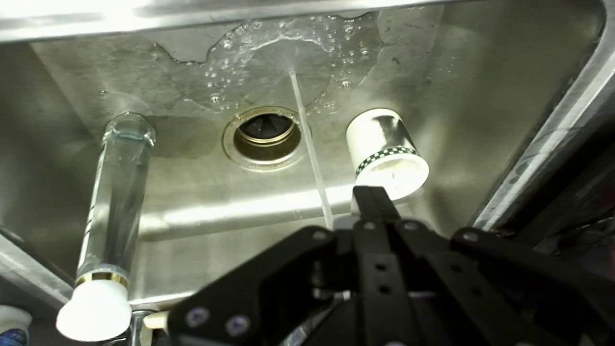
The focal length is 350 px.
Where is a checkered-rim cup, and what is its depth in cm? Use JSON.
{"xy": [385, 139], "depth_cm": 39.7}
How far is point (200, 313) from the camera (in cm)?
8.4
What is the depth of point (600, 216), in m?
0.360
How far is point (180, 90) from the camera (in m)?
0.360
